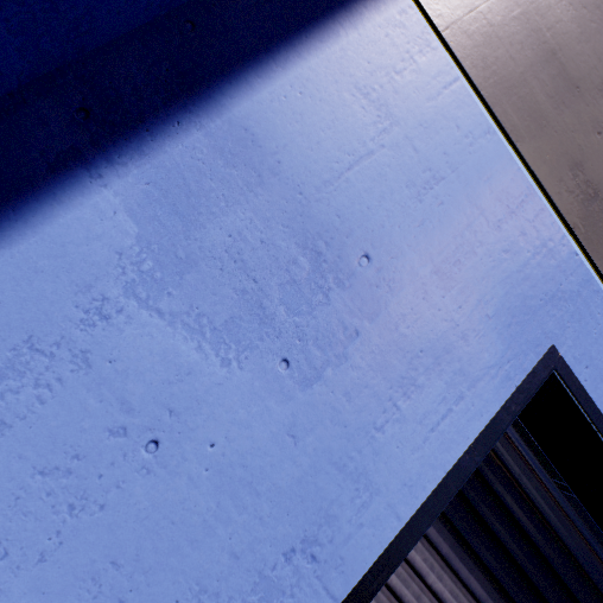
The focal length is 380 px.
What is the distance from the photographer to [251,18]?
135 centimetres

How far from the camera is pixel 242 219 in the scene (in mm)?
1295

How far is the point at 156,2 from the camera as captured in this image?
1.18 m

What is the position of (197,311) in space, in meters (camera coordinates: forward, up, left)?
(1.23, -0.03, 0.34)

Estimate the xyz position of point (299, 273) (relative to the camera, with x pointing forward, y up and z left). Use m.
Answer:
(1.35, 0.10, 0.01)

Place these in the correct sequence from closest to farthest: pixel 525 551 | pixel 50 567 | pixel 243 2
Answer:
pixel 50 567, pixel 243 2, pixel 525 551

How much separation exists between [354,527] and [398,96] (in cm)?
164

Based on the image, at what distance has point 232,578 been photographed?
3.97ft

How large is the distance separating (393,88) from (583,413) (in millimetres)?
1625

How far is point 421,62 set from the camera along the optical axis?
5.23 feet

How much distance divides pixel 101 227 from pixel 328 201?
78 cm

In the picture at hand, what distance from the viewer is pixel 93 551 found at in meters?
1.09

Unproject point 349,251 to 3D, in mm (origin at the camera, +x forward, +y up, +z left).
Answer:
(1424, 190, -176)

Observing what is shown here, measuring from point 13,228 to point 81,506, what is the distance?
32.7 inches

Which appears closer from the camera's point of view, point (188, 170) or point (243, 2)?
point (188, 170)

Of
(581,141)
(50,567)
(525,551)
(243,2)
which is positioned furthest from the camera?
(525,551)

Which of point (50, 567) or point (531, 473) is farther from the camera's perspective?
point (531, 473)

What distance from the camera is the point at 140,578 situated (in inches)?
44.2

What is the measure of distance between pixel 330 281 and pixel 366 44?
3.21ft

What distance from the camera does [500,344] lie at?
1.63 m

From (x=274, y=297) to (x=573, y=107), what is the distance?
1770 millimetres

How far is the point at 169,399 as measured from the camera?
118 cm
